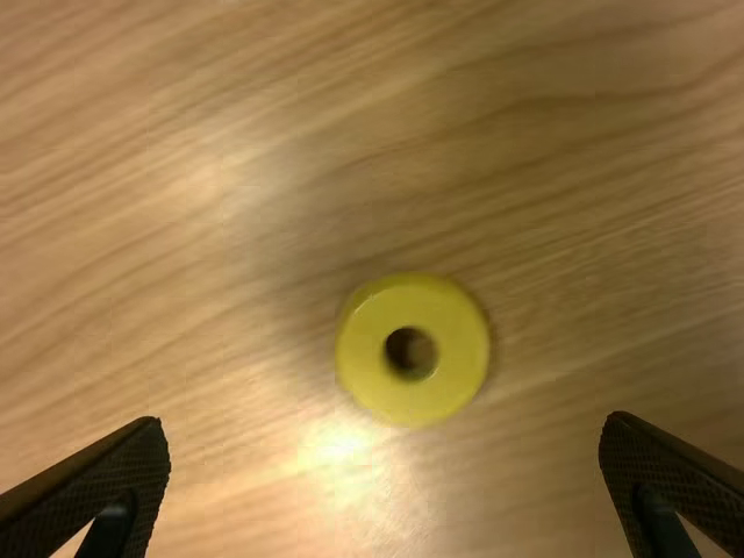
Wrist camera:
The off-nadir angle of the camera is 6 degrees.
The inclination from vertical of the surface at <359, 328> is 87 degrees.
